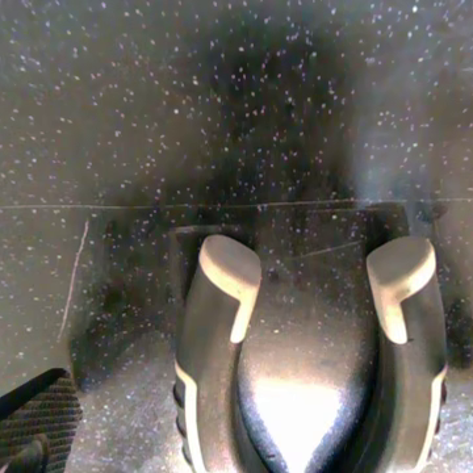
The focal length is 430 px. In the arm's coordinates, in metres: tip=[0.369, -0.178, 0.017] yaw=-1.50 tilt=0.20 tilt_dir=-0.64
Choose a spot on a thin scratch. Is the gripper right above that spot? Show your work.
Thin scratch: pixel (5, 206)
Spot straight below the gripper: (271, 382)
Error right in the picture ~ -0.052 m
Error up in the picture ~ 0.045 m
Picture right, in the arm's axes = (cos(yaw), sin(yaw)) = (cos(-1.50), sin(-1.50)) = (0.071, -0.997)
Picture up, in the arm's axes = (-sin(yaw), cos(yaw)) = (0.997, 0.071)
Move = error right * picture right + error up * picture up = -0.052 * (0.071, -0.997) + 0.045 * (0.997, 0.071) = (0.041, 0.055) m
Target = tip + move = (0.369, -0.178) + (0.041, 0.055) = (0.410, -0.123) m
Length of the move = sqrt(0.041**2 + 0.055**2) = 0.069 m
Lined up (within 0.02 m)? 0.069 >= 0.02, so no
